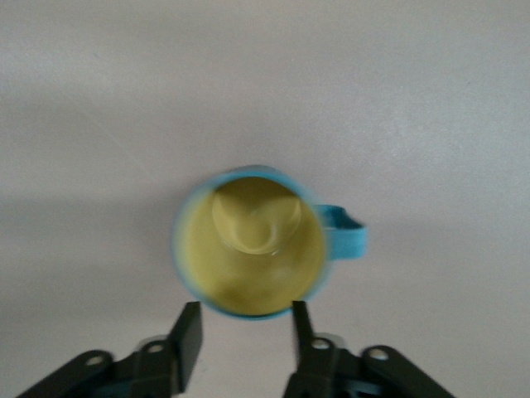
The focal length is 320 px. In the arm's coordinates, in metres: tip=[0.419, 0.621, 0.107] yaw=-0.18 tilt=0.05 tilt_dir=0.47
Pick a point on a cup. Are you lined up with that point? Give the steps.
Cup: at (254, 245)
Spot straight below the gripper: (247, 277)
Error right in the image: about 0.006 m
Error up in the image: about 0.018 m
Image right, in the arm's axes = (cos(yaw), sin(yaw)) = (cos(-0.18), sin(-0.18)) = (0.984, -0.179)
Image up, in the arm's axes = (-sin(yaw), cos(yaw)) = (0.179, 0.984)
Move = error right * image right + error up * image up = 0.006 * (0.984, -0.179) + 0.018 * (0.179, 0.984) = (0.009, 0.017) m
Goal = tip + move = (0.419, 0.621) + (0.009, 0.017) = (0.428, 0.638) m
Distance to move = sqrt(0.009^2 + 0.017^2) = 0.019 m
Lined up (within 0.02 m)? 0.019 < 0.02, so yes
